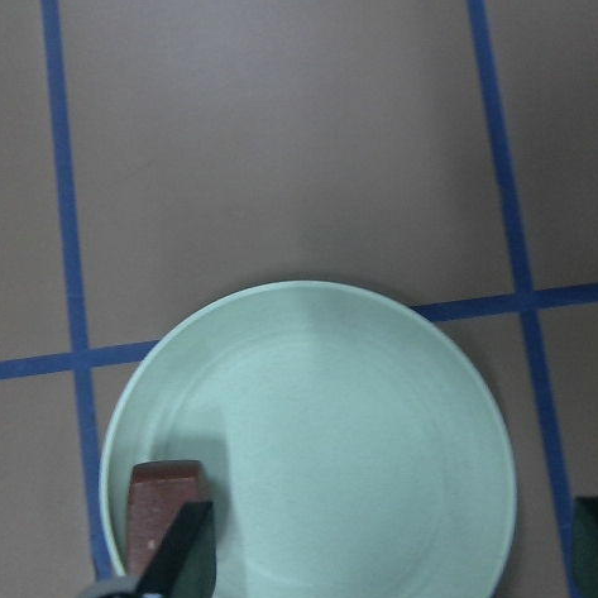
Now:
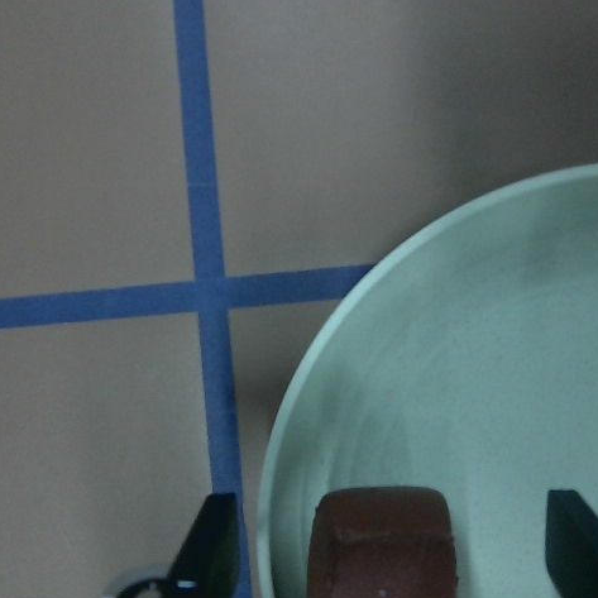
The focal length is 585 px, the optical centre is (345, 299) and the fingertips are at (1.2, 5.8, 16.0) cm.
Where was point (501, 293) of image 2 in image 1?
[245, 352]
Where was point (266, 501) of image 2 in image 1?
[105, 472]
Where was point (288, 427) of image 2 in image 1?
[117, 430]
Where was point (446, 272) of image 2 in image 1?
[209, 341]
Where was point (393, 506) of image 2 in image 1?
[168, 468]
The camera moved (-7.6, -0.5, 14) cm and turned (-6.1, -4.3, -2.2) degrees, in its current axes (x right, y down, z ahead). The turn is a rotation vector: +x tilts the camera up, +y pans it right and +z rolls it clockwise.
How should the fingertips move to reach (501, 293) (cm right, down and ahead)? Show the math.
Same point in image 1: (245, 352)
Lens distortion: small
Without the rotation = (245, 352) rotated by (6.1, 4.3, 2.2) degrees = (289, 286)
Shift in x = 289 - 501 = -212 px
Pixels from centre = 289 - 345 = -56 px
Depth = (focal length * move right - pixels from centre * move ahead) / shift = (585 * (-7.6) - (-56) * 14) / (-212) = (-4446 - (-784)) / (-212) = -3662 / (-212) = 17.3 cm
Right of the camera = (x - centre x) * depth / focal length = (501 - 345) * 17.3 / 585 = 4.6 cm
Down from the camera = (y - centre y) * depth / focal length = (293 - 299) * 17.3 / 585 = -0.2 cm
Offset = (right, down, depth) - fingertips = (4.6, -0.2, 17.3) - (1.2, 5.8, 16.0) = (3.4, -6.0, 1.3) cm
Would closing now pinch that exact spot? no
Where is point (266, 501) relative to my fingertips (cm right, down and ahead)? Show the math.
Same point in image 1: (105, 472)
Lens distortion: small
Without the rotation = (105, 472) rotated by (6.1, 4.3, 2.2) degrees = (155, 394)
Shift in x = 155 - 266 = -111 px
Pixels from centre = 155 - 345 = -190 px
Depth = (focal length * move right - pixels from centre * move ahead) / shift = (585 * (-7.6) - (-190) * 14) / (-111) = (-4446 - (-2660)) / (-111) = -1786 / (-111) = 16.1 cm
Right of the camera = (x - centre x) * depth / focal length = (266 - 345) * 16.1 / 585 = -2.2 cm
Down from the camera = (y - centre y) * depth / focal length = (501 - 299) * 16.1 / 585 = 5.6 cm
Offset = (right, down, depth) - fingertips = (-2.2, 5.6, 16.1) - (1.2, 5.8, 16.0) = (-3.4, -0.2, 0.1) cm
Would closing now pinch that exact spot? maybe
